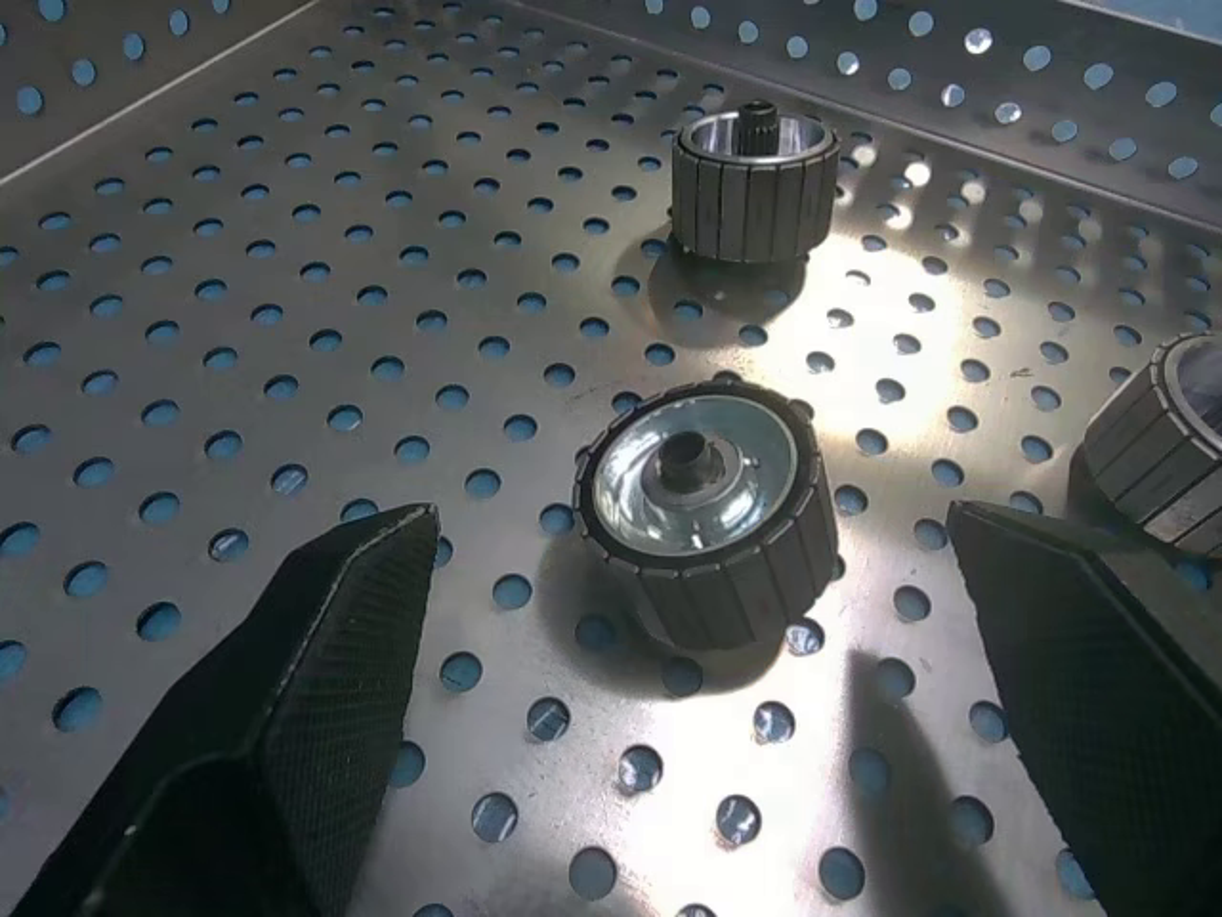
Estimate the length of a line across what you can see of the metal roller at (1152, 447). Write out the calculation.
True span ≈ 3.1 cm
Endpoints: (1152, 358), (1152, 533)
Span in the image = 533 - 358 = 175 px
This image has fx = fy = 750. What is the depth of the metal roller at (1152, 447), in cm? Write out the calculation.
Distance from the camera = focal length · true span / span in the image = 750 · 3.1 / 175 = 13.3 cm
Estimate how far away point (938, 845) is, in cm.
10.1
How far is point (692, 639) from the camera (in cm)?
10.6
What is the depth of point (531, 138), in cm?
18.8
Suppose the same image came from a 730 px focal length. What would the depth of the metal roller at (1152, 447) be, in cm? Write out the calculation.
Distance from the camera = focal length · true span / span in the image = 730 · 3.1 / 175 = 12.9 cm
